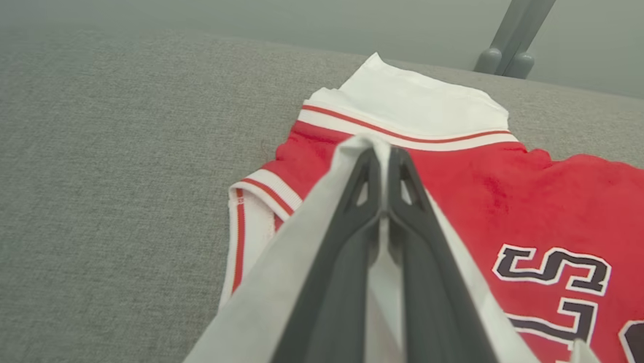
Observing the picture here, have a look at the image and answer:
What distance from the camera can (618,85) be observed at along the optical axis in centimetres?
61.8

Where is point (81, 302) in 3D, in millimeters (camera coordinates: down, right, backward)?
(54, -107, -179)

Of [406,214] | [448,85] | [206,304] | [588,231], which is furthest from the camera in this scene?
[448,85]

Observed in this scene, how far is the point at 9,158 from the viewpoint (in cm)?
22.5

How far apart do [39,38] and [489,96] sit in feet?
1.252

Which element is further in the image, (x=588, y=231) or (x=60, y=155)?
(x=60, y=155)

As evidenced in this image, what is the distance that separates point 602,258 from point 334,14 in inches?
20.18

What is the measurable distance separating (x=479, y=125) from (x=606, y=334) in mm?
151

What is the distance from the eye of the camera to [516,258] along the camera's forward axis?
19.5cm

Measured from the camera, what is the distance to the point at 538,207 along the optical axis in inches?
8.17

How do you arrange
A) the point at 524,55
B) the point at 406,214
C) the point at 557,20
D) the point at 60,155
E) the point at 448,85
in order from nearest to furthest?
1. the point at 406,214
2. the point at 60,155
3. the point at 448,85
4. the point at 557,20
5. the point at 524,55

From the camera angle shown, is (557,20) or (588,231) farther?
(557,20)

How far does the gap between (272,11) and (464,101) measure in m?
0.414

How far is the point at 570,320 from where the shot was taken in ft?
0.580

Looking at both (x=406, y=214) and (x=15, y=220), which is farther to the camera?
(x=15, y=220)

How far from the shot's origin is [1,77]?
10.72 inches

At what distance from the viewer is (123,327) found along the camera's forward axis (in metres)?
0.174

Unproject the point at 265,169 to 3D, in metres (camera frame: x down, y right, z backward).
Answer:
(-0.008, -0.032, -0.213)

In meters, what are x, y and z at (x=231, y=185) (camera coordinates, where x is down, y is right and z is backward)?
(0.001, -0.052, -0.218)

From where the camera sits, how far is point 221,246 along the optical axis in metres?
0.197

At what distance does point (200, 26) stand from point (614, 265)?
642 millimetres

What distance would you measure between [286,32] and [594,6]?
0.523 metres

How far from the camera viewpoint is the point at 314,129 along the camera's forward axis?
235 mm
